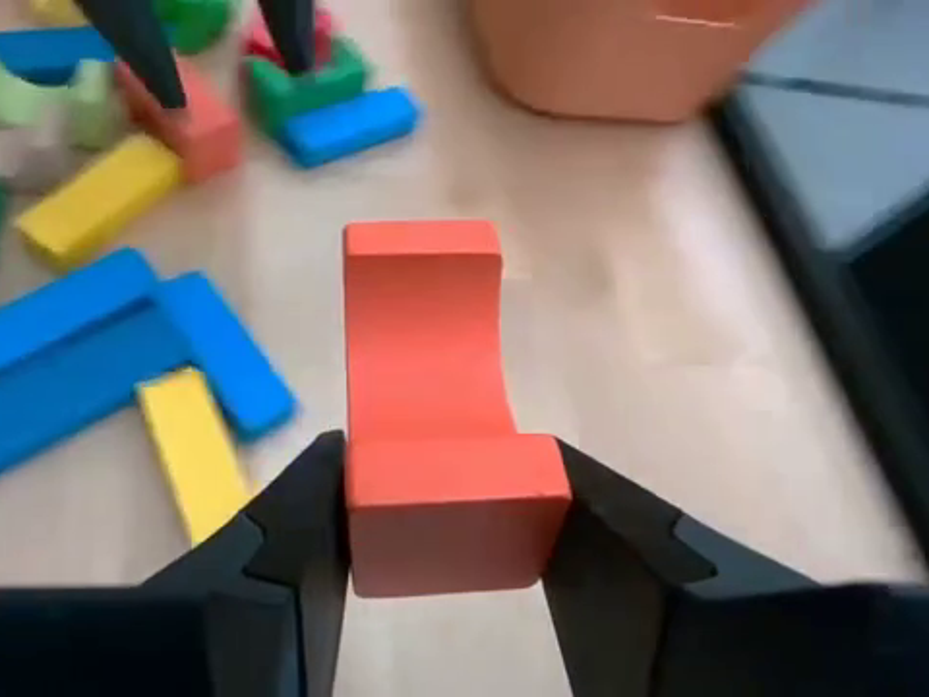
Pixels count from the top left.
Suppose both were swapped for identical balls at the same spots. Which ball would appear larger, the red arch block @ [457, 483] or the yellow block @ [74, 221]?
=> The red arch block
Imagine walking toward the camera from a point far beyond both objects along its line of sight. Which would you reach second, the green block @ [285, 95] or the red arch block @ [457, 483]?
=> The red arch block
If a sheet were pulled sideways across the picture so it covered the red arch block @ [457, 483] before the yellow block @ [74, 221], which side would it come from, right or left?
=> Right
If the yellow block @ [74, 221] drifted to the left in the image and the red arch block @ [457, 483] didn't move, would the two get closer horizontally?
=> No
